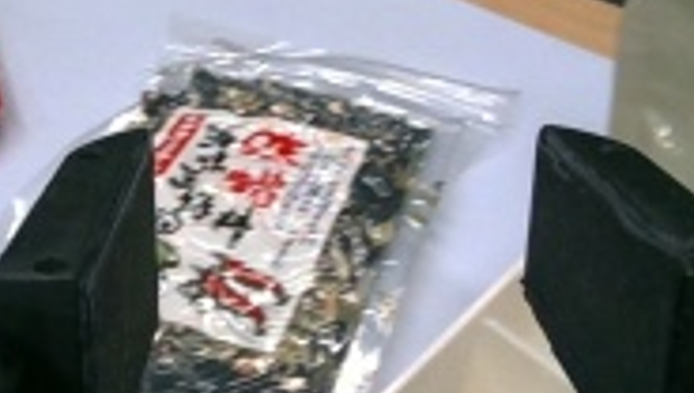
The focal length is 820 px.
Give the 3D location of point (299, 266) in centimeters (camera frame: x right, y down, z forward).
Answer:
(-2.0, 2.8, 33.4)

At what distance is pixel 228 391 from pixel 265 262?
5.8 centimetres

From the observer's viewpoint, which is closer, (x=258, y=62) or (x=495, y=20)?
(x=258, y=62)

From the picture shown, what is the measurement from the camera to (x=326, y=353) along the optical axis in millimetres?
309

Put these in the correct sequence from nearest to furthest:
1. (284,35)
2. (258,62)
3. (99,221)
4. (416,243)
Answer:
1. (99,221)
2. (416,243)
3. (258,62)
4. (284,35)

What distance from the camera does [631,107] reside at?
27.3 centimetres

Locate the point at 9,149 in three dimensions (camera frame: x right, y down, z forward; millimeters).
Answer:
(-174, -24, 408)

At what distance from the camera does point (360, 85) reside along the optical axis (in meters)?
0.412

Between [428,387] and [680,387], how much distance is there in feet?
0.637

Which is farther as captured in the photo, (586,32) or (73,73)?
(586,32)

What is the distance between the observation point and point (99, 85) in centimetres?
44.2

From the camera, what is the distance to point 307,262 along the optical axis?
335 millimetres

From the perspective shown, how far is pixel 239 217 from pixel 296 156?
44 millimetres

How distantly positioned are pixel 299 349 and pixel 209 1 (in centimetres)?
26.7

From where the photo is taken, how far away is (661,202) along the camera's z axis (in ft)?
0.270

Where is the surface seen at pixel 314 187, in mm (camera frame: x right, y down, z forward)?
(-15, -5, 363)

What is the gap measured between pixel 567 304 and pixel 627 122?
199mm

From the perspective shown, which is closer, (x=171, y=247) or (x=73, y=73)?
(x=171, y=247)

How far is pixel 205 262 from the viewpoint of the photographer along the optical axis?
0.334 meters

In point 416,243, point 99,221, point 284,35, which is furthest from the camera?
point 284,35

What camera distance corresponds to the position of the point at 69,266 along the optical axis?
6.9 centimetres

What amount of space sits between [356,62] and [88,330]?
1.211 ft

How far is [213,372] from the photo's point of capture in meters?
0.302
